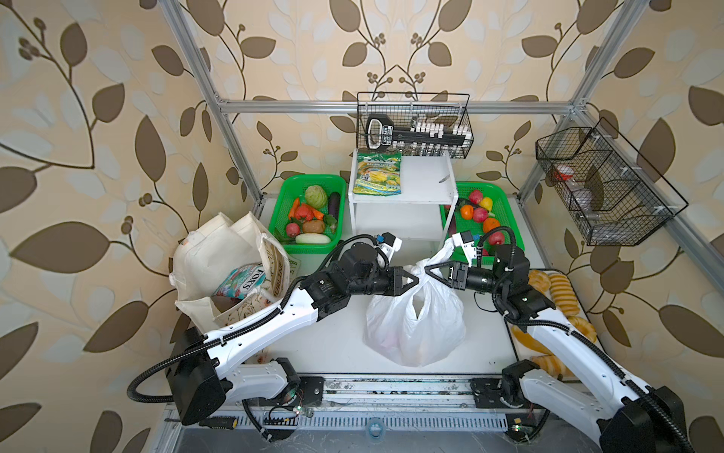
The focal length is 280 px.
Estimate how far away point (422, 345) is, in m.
0.77
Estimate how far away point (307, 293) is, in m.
0.52
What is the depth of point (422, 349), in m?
0.77
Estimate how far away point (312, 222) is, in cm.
106.9
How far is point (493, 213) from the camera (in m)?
1.12
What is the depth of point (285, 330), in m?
0.49
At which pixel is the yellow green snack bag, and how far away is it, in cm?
(378, 174), 78.4 cm
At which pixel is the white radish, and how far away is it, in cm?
(303, 238), 103.4 cm
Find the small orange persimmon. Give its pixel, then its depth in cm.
(467, 211), 110.4 cm
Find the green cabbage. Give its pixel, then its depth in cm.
(316, 196), 110.4 cm
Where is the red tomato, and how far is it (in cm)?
(304, 211), 108.5 cm
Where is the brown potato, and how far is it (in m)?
(309, 226), 1.045 m
